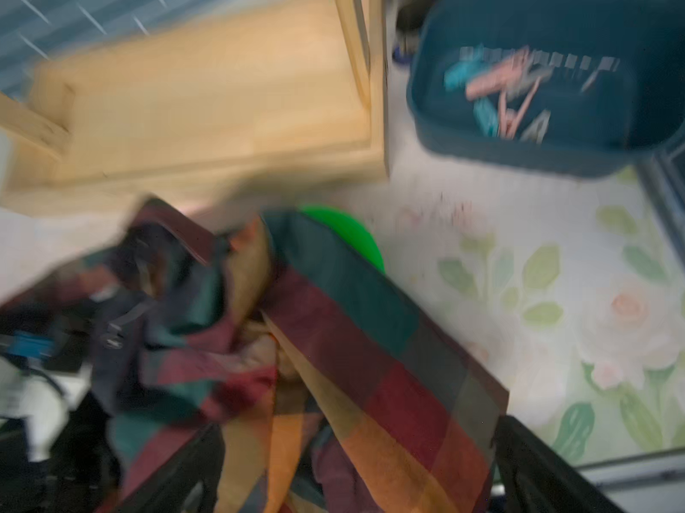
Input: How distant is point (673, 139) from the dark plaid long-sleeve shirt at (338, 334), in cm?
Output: 32.4cm.
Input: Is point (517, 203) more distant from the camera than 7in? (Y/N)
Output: Y.
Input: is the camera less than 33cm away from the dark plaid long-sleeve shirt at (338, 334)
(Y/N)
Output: Y.
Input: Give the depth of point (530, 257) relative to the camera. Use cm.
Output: 29.9cm.
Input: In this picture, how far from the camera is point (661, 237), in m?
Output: 0.275m.
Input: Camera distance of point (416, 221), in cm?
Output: 33.5cm.
